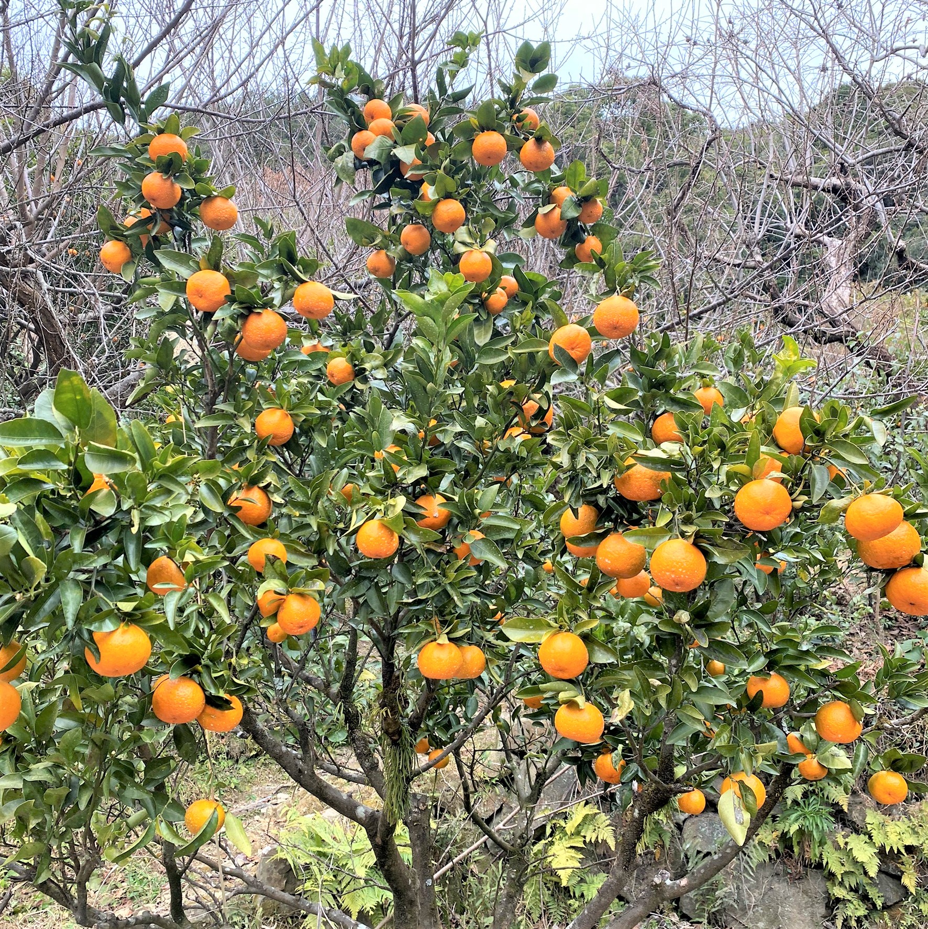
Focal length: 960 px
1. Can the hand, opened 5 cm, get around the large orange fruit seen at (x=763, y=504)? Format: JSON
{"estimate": false}
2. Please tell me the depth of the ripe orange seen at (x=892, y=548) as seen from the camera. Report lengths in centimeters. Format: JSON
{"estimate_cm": 116.0}
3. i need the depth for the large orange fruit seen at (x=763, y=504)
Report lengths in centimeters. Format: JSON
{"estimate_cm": 111.3}
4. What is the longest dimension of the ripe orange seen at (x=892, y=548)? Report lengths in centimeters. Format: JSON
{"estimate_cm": 7.8}
